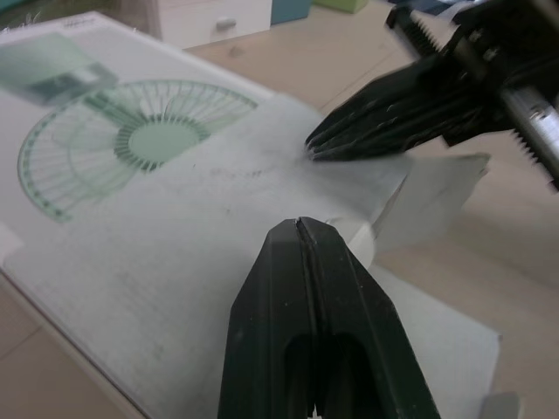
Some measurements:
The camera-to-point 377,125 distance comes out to 5 in.
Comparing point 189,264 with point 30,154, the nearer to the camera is point 189,264.
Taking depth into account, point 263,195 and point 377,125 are 2 in apart.
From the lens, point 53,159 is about 5 in away.
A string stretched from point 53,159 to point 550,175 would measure 7 in.
